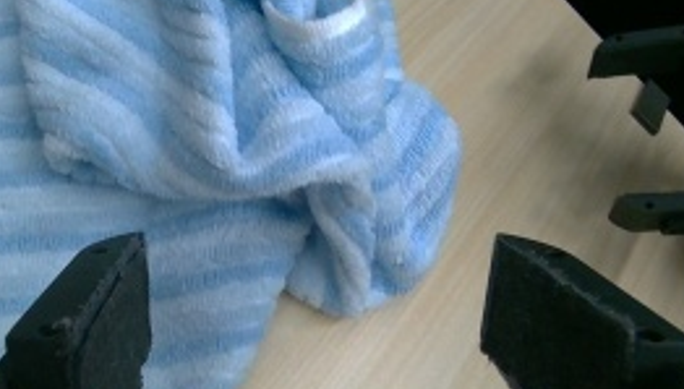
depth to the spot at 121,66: 15.8 cm.
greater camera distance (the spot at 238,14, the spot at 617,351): The spot at 238,14.
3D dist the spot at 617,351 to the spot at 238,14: 12.9 cm.
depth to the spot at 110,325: 7.7 cm.
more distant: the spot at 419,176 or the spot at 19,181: The spot at 419,176.
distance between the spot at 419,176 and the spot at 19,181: 12.3 cm.
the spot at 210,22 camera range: 15.0 cm.
